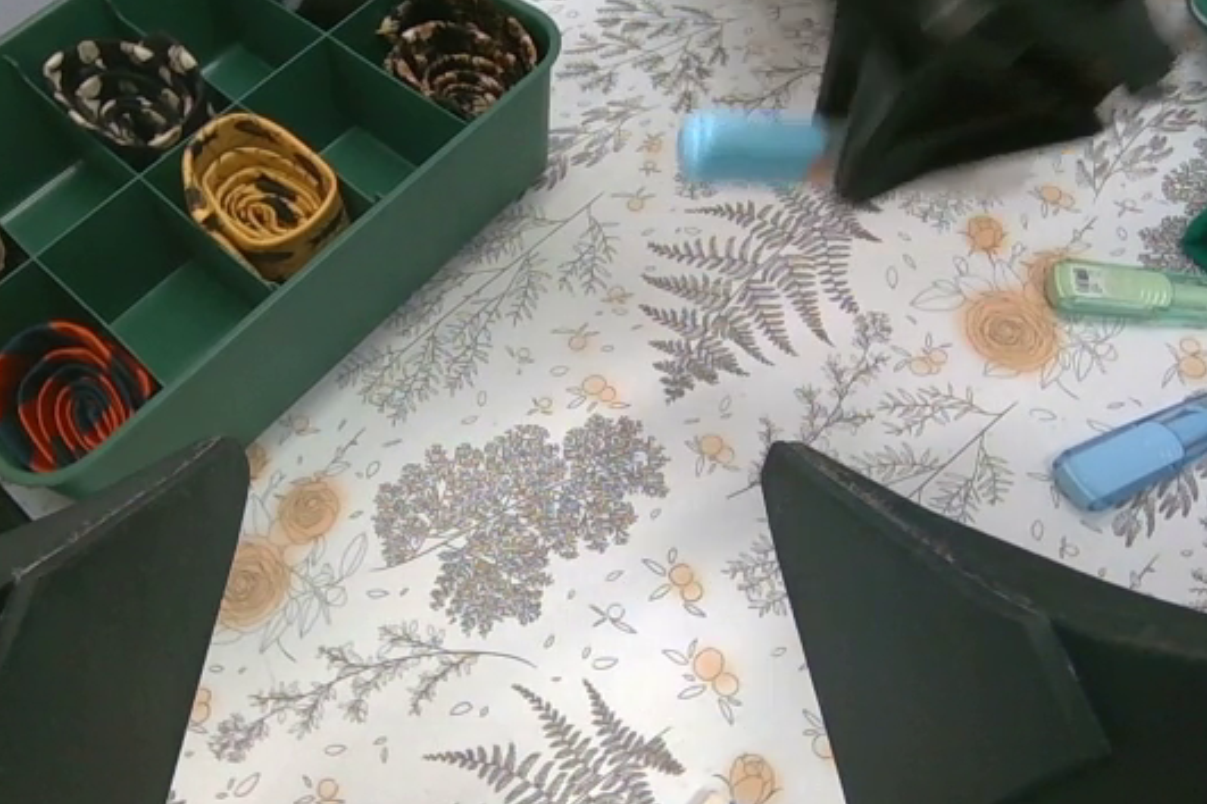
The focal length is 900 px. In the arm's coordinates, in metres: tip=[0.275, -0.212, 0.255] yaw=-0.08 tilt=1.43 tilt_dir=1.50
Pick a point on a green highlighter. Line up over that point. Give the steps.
Green highlighter: at (1087, 289)
Where the gripper would land: (542, 713)
Gap right in the picture: about 0.253 m
Gap up in the picture: about 0.176 m
Picture right, in the arm's axes = (cos(yaw), sin(yaw)) = (cos(-0.08), sin(-0.08)) = (0.997, -0.080)
Picture up, in the arm's axes = (-sin(yaw), cos(yaw)) = (0.080, 0.997)
Move = gap right * picture right + gap up * picture up = 0.253 * (0.997, -0.080) + 0.176 * (0.080, 0.997) = (0.266, 0.155) m
New position = tip + move = (0.275, -0.212) + (0.266, 0.155) = (0.541, -0.057) m
Length of the move = sqrt(0.266^2 + 0.155^2) = 0.308 m
Lined up before the move (within 0.02 m)? 0.308 >= 0.02, so no
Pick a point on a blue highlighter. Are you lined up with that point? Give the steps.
Blue highlighter: at (723, 146)
Where the gripper would land: (542, 713)
Gap right in the picture: about 0.064 m
Gap up in the picture: about 0.141 m
Picture right, in the arm's axes = (cos(yaw), sin(yaw)) = (cos(-0.08), sin(-0.08)) = (0.997, -0.080)
Picture up, in the arm's axes = (-sin(yaw), cos(yaw)) = (0.080, 0.997)
Move = gap right * picture right + gap up * picture up = 0.064 * (0.997, -0.080) + 0.141 * (0.080, 0.997) = (0.075, 0.135) m
New position = tip + move = (0.275, -0.212) + (0.075, 0.135) = (0.350, -0.077) m
Length of the move = sqrt(0.075^2 + 0.135^2) = 0.154 m
Lined up (within 0.02 m)? 0.154 >= 0.02, so no
